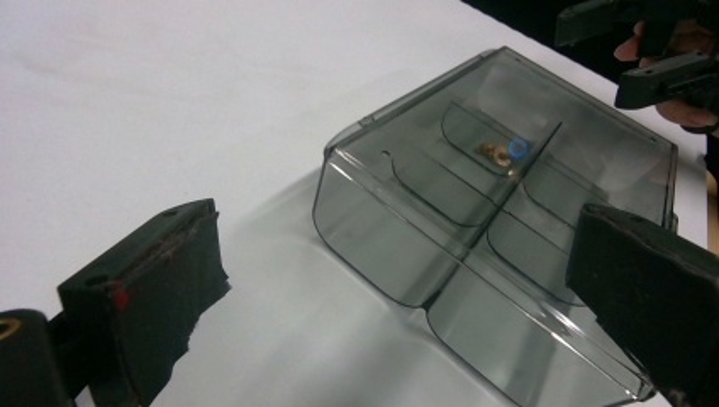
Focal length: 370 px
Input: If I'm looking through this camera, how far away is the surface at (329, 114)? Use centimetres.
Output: 22.7 cm.
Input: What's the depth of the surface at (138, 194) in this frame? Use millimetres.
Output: 155 mm.
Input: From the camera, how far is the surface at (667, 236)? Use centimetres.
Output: 7.3 cm.
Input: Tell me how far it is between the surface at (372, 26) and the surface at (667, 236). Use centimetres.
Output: 31.2 cm.
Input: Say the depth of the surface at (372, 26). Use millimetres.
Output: 332 mm.
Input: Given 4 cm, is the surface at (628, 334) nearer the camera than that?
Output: No.
